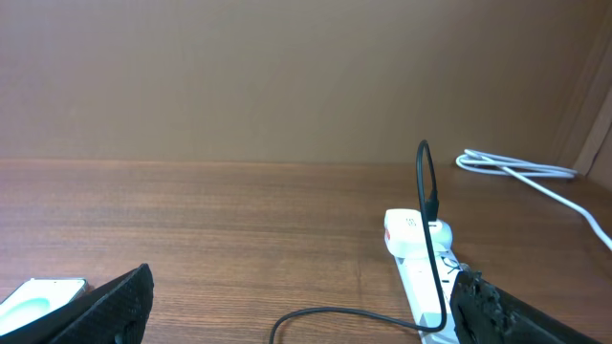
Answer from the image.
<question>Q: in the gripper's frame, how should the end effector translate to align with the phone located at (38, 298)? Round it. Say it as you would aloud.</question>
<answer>left twenty-seven centimetres, then down eighteen centimetres</answer>
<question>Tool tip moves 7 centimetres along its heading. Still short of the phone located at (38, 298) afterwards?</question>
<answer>yes</answer>
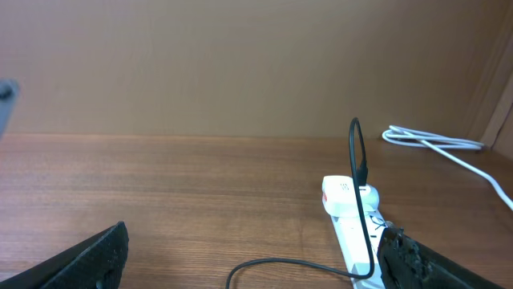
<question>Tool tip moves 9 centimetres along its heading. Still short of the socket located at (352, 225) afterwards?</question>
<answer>yes</answer>
